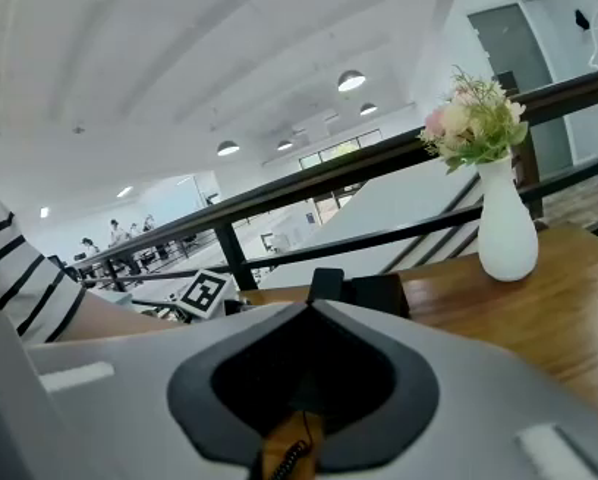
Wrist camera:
The scene depth at the spot at pixel (224, 78) is 3.50 m.
The scene depth at the spot at pixel (415, 22) is 1.87 m.
The scene depth at the spot at pixel (198, 55) is 2.71 m.
